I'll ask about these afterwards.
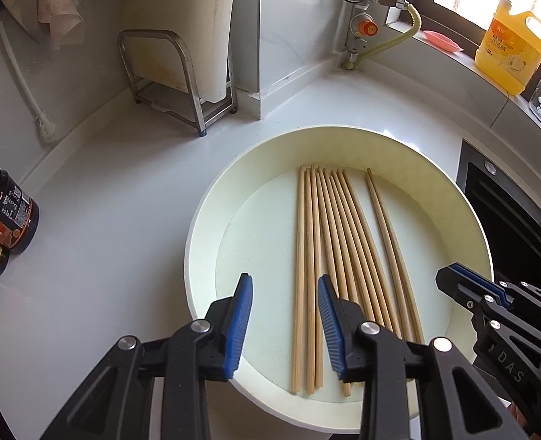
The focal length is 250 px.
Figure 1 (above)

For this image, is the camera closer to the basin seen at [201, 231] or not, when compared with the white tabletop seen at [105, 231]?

yes

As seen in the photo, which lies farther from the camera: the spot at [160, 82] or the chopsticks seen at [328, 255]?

spot at [160, 82]

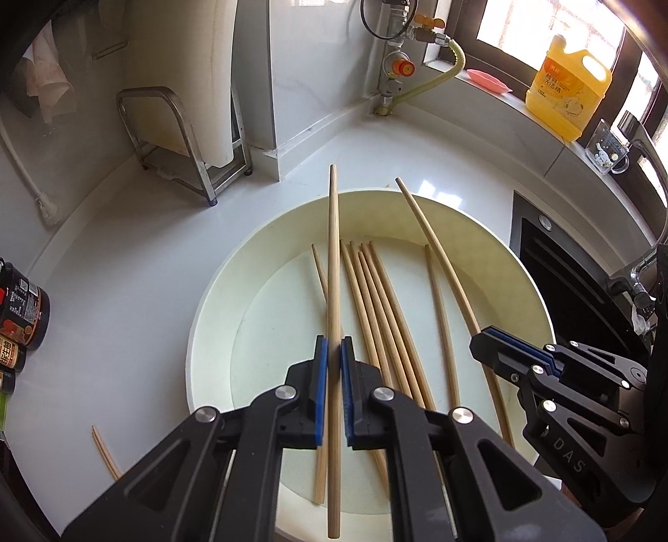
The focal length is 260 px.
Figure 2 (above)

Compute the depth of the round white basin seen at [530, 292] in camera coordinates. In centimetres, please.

18

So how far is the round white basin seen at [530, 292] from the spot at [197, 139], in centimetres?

36

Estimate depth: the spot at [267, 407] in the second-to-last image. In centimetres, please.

13

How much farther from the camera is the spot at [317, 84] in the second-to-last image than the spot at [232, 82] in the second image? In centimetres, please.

23

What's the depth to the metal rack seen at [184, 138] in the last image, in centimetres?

20

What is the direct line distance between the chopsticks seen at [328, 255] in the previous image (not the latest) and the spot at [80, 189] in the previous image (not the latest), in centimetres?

38

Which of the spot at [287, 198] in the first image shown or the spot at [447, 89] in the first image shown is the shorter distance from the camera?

spot at [287, 198] in the first image shown

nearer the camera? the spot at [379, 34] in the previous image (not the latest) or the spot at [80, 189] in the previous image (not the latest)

spot at [80, 189] in the previous image (not the latest)

